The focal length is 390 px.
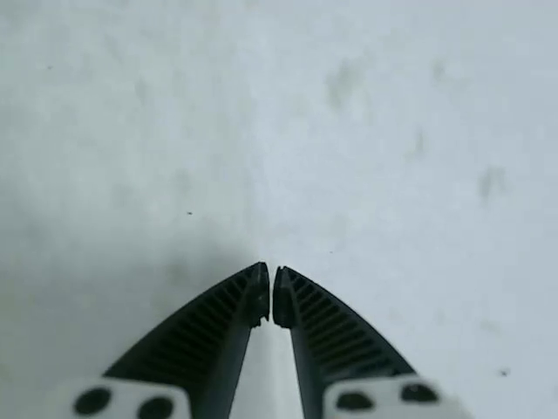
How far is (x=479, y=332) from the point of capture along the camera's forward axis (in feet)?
0.534

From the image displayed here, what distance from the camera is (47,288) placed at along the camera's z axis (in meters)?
0.120

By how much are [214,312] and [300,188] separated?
0.060 metres

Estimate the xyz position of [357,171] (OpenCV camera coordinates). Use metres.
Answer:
(0.027, -0.015, 0.152)

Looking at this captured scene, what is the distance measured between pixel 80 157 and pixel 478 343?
165mm

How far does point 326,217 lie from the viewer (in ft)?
0.484

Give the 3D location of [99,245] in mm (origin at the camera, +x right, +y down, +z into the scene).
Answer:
(-60, 11, 125)

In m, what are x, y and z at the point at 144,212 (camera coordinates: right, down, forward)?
(-0.047, 0.001, 0.130)

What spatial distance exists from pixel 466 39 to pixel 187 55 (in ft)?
0.388

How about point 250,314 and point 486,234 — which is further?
point 486,234

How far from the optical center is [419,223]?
15.9 centimetres

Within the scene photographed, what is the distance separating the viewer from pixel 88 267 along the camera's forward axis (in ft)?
0.407

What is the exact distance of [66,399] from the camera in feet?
0.242

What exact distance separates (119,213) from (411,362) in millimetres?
121

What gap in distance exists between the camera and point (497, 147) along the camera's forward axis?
0.172 m

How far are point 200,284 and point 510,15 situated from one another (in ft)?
0.586

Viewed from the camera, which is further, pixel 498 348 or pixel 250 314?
pixel 498 348

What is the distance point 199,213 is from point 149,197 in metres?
0.017

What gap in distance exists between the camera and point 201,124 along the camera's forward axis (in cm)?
13.7

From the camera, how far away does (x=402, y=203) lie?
0.157 metres
